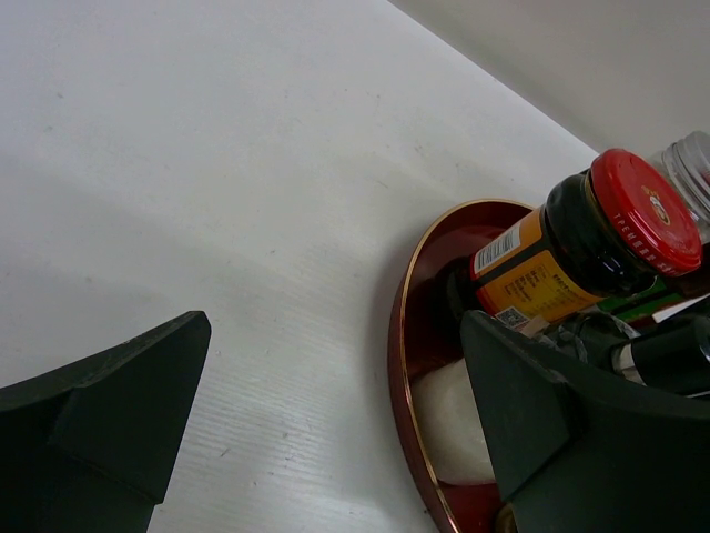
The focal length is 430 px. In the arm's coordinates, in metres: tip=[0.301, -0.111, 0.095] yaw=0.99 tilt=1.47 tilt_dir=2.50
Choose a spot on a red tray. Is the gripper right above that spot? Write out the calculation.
Red tray: pixel (425, 344)
Spot straight below the gripper: (251, 387)
Gap right in the image ≈ 0.105 m
Gap up in the image ≈ 0.043 m
Image right, in the arm's axes = (cos(yaw), sin(yaw)) = (cos(0.99), sin(0.99)) = (0.549, 0.836)
Image up, in the arm's axes = (-sin(yaw), cos(yaw)) = (-0.836, 0.549)
Move = gap right × image right + gap up × image up = 0.105 × (0.549, 0.836) + 0.043 × (-0.836, 0.549) = (0.022, 0.111) m
Target = tip + move = (0.301, -0.111) + (0.022, 0.111) = (0.323, 0.000) m
Length of the move = √(0.022² + 0.111²) = 0.113 m
Lined up (within 0.02 m)? 0.113 ≥ 0.02, so no
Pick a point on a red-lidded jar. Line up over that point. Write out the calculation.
Red-lidded jar: pixel (612, 228)
Spot straight below the gripper: (251, 387)
Gap right in the image ≈ 0.108 m
Gap up in the image ≈ 0.049 m
Image right, in the arm's axes = (cos(yaw), sin(yaw)) = (cos(0.99), sin(0.99)) = (0.549, 0.836)
Image up, in the arm's axes = (-sin(yaw), cos(yaw)) = (-0.836, 0.549)
Move = gap right × image right + gap up × image up = 0.108 × (0.549, 0.836) + 0.049 × (-0.836, 0.549) = (0.018, 0.117) m
Target = tip + move = (0.301, -0.111) + (0.018, 0.117) = (0.319, 0.006) m
Length of the move = √(0.018² + 0.117²) = 0.118 m
Already lined up (within 0.02 m)? 0.118 ≥ 0.02, so no
